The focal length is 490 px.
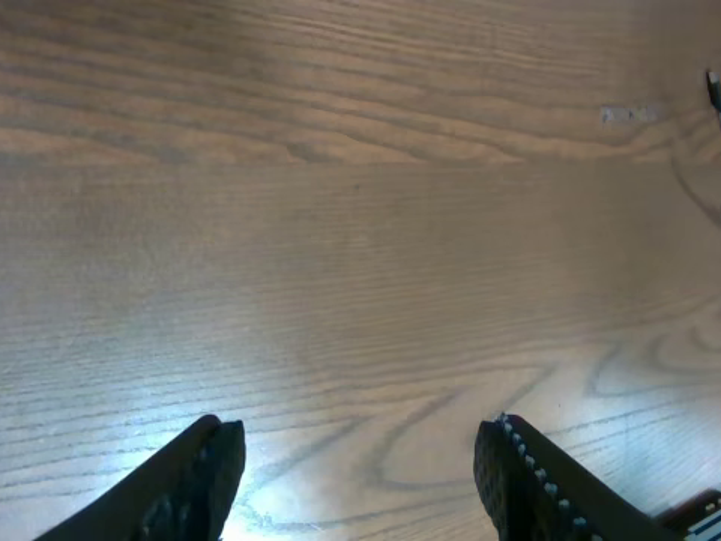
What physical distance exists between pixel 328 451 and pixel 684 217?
44.9 cm

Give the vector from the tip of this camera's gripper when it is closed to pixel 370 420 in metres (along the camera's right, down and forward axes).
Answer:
(0.008, 0.074, 0.258)

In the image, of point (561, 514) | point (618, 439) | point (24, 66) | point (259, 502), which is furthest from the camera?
point (618, 439)

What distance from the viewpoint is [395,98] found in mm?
350

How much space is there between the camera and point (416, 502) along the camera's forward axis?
0.375 metres

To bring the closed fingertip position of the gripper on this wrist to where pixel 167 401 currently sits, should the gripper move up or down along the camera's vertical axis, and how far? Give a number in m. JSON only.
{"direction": "down", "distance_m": 0.044}

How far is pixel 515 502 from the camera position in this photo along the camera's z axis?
8.3 centimetres

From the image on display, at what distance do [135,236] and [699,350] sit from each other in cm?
58.4

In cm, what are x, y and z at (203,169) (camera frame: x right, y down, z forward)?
(-9.4, -6.1, 29.2)

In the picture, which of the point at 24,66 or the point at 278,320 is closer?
the point at 24,66

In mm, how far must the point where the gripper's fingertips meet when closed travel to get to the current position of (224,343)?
224

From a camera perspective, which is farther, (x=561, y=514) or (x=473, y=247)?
(x=473, y=247)

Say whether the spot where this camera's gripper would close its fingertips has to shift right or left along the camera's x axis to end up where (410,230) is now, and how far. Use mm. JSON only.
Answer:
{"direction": "right", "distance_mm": 38}

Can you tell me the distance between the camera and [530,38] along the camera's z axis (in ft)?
1.335

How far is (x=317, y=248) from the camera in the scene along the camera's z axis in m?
0.328

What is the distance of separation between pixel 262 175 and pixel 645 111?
1.302 feet

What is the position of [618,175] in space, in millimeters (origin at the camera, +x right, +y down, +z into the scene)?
(247, -92, 465)

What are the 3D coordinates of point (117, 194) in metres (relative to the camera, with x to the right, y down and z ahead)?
(-0.135, -0.042, 0.272)

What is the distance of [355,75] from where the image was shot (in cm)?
33.4

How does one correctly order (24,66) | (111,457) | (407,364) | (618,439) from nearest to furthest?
(24,66) < (111,457) < (407,364) < (618,439)

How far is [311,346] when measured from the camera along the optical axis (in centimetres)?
32.9

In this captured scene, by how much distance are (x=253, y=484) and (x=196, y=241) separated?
0.527 ft

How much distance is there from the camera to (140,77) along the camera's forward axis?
27.4 centimetres

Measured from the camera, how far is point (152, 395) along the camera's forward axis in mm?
285

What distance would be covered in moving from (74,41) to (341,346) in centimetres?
23.8

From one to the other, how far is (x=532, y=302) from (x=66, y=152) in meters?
0.357

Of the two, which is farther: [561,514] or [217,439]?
[217,439]
